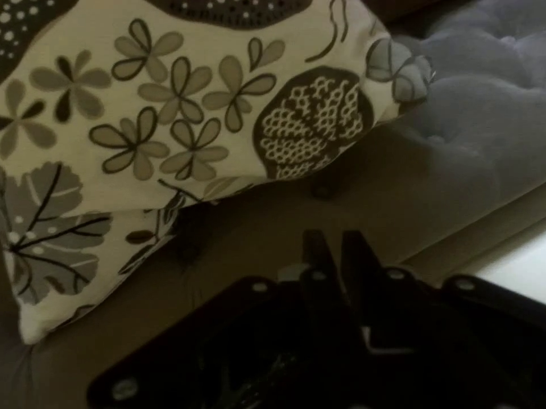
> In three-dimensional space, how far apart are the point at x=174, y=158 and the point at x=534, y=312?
10.3 inches
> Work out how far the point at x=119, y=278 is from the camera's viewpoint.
14.3 inches
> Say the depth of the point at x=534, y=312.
4.3 inches
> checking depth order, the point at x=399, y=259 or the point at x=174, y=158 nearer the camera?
the point at x=174, y=158
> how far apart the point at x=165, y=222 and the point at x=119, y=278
2.5 inches
